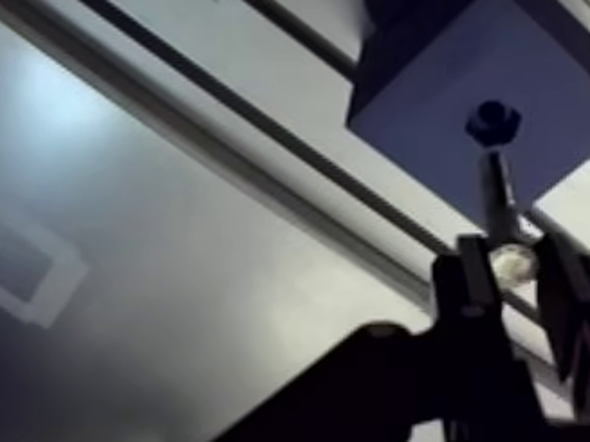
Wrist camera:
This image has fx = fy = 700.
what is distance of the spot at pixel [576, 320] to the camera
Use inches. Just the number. 5.3
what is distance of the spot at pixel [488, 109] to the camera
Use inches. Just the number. 9.4
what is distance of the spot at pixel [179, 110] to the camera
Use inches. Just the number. 13.3
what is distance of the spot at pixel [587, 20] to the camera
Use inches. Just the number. 10.7
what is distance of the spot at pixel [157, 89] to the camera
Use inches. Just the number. 13.1
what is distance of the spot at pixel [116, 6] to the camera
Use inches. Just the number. 12.3
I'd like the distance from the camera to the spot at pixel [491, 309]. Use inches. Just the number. 5.3
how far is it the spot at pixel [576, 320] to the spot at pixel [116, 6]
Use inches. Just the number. 10.2
